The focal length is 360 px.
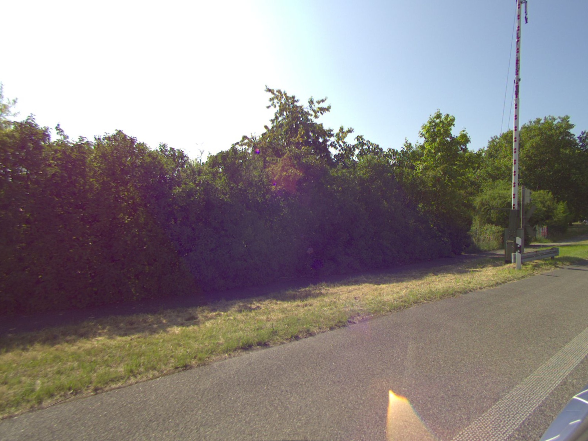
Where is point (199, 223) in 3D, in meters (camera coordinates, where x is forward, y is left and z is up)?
(9.68, 2.51, -0.08)

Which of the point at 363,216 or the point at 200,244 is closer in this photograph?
the point at 200,244

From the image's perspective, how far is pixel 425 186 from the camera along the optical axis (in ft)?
57.7

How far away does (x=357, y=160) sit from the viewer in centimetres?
1853

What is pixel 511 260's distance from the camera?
13591 millimetres

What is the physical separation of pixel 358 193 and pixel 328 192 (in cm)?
196

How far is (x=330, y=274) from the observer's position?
39.9ft

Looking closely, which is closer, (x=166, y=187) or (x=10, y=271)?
(x=10, y=271)

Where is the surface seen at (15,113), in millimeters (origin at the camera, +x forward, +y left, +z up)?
(8316, 6385, 2366)

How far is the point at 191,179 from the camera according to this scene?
32.8ft

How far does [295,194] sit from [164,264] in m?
5.79

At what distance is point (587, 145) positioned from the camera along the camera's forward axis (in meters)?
51.9

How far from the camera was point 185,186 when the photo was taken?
30.0 feet

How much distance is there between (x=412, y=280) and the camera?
9.75 m

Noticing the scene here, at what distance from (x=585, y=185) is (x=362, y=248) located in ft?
172

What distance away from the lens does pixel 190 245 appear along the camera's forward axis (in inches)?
373

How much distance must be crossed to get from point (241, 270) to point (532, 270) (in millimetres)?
8484

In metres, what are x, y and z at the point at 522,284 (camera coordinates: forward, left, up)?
(8.61, -5.37, -1.45)

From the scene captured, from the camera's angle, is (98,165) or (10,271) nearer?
(10,271)

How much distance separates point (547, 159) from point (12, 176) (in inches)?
2633

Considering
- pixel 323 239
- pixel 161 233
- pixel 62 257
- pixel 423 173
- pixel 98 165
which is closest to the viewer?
pixel 62 257

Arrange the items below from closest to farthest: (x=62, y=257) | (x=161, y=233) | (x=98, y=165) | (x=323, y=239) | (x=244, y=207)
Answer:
(x=62, y=257)
(x=98, y=165)
(x=161, y=233)
(x=244, y=207)
(x=323, y=239)

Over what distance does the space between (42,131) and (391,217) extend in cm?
1342
